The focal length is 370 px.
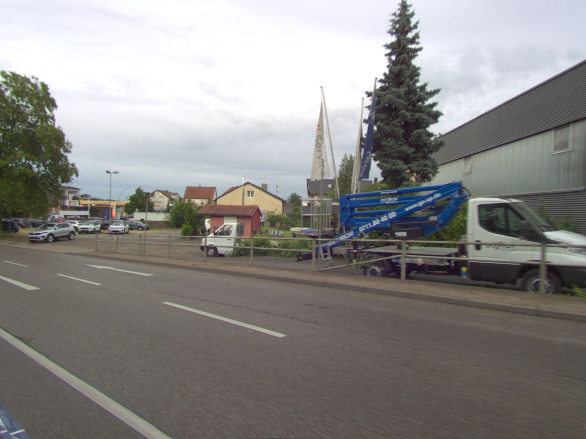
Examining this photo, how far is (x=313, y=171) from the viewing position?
17.5 m

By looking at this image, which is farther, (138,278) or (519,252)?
(138,278)

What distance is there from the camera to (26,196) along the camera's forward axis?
107ft

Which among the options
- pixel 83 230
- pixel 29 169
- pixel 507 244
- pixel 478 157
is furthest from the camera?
pixel 83 230

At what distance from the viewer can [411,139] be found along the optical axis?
17.0m

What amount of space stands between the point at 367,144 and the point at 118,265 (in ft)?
37.1

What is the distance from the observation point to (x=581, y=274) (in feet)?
23.9

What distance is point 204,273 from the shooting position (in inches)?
436

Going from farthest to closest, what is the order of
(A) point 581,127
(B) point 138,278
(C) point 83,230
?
(C) point 83,230 > (A) point 581,127 > (B) point 138,278

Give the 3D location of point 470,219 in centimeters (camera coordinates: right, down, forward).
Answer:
(406, -1, 855)

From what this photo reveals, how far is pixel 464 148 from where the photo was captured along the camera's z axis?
70.8 feet

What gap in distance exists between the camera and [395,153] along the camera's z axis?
1661 cm

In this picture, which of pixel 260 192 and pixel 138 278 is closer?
pixel 138 278

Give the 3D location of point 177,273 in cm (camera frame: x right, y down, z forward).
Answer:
(-355, 162, 1108)

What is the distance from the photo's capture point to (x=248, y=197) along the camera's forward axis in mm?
65288

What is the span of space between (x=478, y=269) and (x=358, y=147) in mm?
10919

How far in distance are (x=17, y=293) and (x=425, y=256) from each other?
931 centimetres

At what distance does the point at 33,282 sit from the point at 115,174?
145 ft

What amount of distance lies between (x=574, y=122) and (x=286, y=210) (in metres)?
52.7

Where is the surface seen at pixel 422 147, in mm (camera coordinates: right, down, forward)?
(5827, -3178, 16794)

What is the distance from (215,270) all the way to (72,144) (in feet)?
106

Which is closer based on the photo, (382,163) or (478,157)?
(382,163)

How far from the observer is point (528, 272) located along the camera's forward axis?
7.78 meters
